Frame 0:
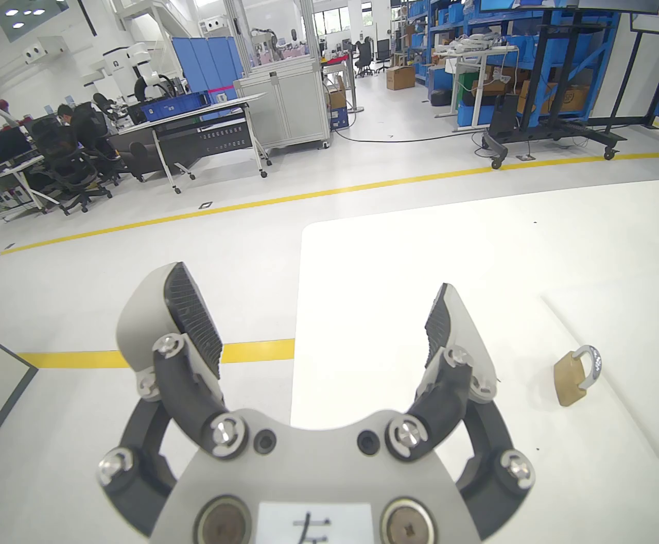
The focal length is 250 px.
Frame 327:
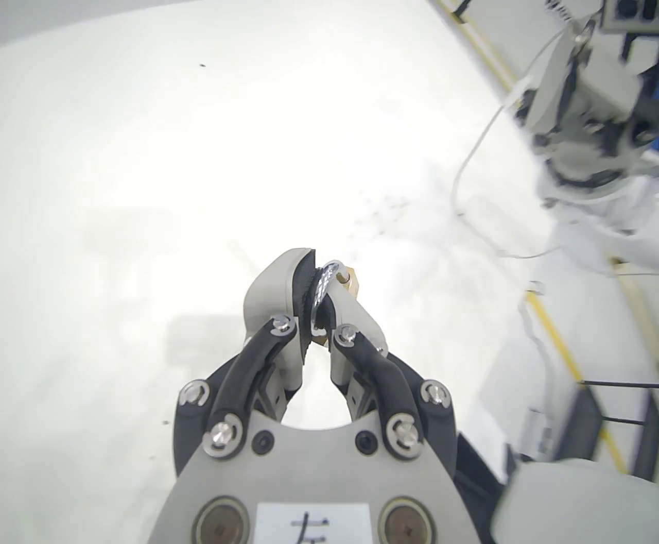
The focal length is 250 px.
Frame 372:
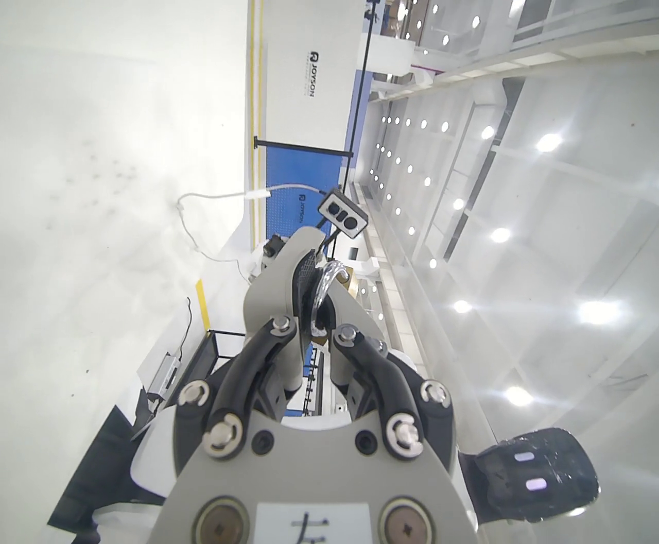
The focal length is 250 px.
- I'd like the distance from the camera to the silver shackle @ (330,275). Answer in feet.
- 0.4 feet
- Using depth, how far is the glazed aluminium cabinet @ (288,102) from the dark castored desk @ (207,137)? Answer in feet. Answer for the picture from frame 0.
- 3.2 feet
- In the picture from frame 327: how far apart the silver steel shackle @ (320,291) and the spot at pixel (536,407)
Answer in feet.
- 6.7 feet
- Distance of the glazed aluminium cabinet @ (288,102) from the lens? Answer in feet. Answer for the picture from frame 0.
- 8.7 feet
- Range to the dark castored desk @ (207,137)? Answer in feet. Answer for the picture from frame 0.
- 7.8 feet
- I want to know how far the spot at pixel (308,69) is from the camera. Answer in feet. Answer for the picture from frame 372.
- 7.5 feet
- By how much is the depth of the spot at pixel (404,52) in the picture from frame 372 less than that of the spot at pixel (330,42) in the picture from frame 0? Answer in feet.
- 7.3 feet
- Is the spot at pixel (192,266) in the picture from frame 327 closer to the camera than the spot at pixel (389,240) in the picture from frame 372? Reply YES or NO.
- YES
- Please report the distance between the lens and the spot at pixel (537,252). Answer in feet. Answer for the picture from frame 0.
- 1.2 feet
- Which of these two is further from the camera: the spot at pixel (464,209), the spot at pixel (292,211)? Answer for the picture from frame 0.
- the spot at pixel (292,211)
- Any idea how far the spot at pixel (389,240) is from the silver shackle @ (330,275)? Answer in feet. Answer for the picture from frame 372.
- 22.3 feet
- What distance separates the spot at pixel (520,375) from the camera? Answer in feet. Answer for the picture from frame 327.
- 4.6 feet
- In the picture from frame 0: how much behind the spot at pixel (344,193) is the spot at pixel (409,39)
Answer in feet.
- 9.1 feet
